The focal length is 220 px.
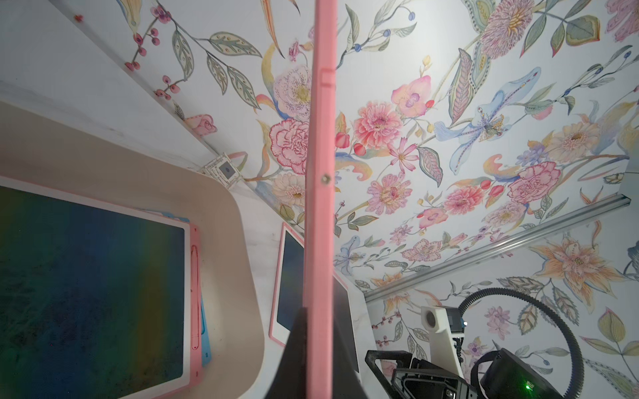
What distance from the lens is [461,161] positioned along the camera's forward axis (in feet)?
2.015

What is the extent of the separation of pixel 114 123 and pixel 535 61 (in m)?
0.787

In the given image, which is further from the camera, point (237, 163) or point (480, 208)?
point (480, 208)

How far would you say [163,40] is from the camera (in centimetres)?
39.3

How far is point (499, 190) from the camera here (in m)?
0.699

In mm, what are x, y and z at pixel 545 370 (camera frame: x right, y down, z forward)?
(656, 474, 641)

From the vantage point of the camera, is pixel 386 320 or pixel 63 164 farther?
pixel 386 320

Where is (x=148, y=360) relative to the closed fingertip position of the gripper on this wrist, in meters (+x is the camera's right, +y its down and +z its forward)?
(-0.164, 0.101, 0.122)

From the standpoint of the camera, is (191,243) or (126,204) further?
(191,243)

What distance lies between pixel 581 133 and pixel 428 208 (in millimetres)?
417

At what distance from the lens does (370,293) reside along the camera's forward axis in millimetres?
1010

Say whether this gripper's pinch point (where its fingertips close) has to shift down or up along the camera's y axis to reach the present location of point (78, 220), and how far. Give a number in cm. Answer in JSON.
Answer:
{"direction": "up", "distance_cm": 2.7}

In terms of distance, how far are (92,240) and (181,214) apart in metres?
0.101

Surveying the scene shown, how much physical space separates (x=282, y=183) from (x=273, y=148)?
101 mm

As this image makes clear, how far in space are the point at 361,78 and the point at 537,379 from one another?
19.89 inches

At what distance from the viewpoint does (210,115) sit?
18.86 inches

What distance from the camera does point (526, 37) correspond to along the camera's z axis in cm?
44.3

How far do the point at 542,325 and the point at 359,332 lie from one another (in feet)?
1.858

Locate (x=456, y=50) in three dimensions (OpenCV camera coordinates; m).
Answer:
(0.278, -0.269, 0.444)

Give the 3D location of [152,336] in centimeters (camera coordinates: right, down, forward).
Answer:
(-16.7, 13.6, 22.8)

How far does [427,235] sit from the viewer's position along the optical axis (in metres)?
0.804

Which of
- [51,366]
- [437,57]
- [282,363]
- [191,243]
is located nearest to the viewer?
[282,363]

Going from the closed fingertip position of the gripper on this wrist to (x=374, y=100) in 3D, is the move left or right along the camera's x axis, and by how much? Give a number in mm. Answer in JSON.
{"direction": "right", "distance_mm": 127}

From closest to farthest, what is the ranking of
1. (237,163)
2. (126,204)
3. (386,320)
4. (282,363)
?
(282,363) < (126,204) < (237,163) < (386,320)

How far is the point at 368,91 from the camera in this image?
1.565 ft

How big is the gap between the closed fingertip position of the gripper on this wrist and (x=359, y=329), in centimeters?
78.3

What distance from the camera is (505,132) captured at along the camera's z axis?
1.877ft
